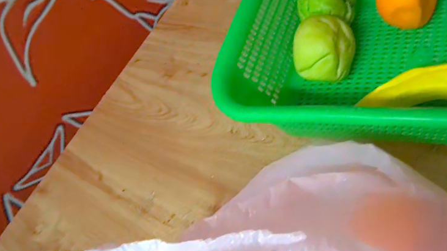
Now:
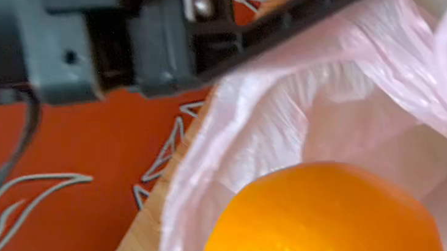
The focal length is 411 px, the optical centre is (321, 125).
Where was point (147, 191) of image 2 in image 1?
[20, 201]
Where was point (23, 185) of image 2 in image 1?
out of view
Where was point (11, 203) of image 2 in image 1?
out of view
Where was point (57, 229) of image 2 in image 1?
out of view
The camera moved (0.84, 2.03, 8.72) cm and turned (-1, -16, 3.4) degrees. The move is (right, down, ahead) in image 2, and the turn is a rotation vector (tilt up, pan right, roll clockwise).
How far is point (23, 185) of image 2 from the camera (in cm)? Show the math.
Match in image 1: out of view, so can't triangulate
Depth by eye: about 53.3 cm
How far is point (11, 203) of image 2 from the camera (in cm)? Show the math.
Match in image 1: out of view, so can't triangulate
Depth by eye: about 52.8 cm
